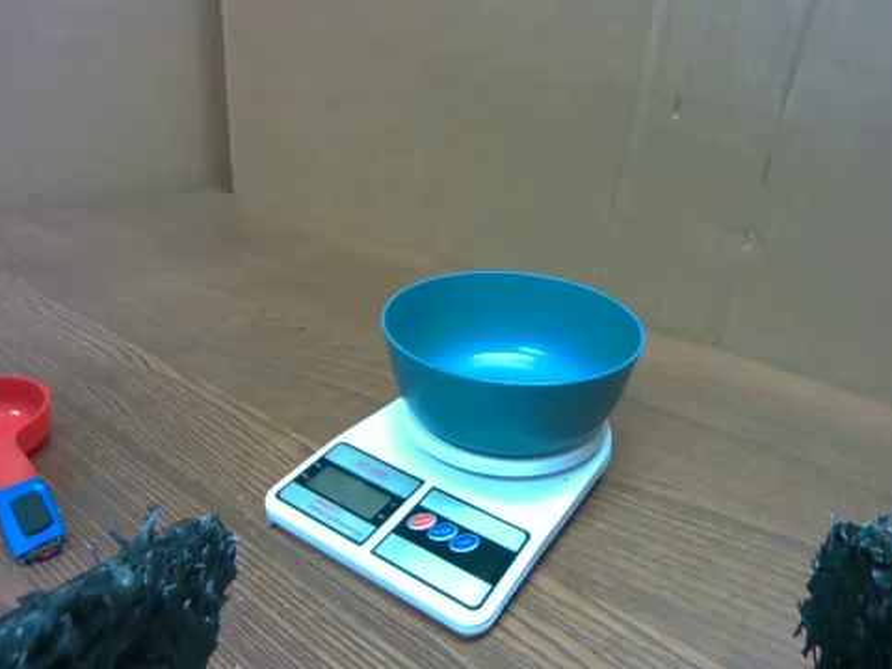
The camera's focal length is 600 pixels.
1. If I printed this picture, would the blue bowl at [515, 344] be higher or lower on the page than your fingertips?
Higher
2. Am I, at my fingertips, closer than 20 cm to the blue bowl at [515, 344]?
No
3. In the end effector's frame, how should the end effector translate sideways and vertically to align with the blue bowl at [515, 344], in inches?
0.5 in to the left, then 5.2 in down
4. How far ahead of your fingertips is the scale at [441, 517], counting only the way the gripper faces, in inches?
7.5 in
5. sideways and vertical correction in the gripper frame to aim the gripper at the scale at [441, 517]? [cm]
5.0 cm to the left, then 16.3 cm down
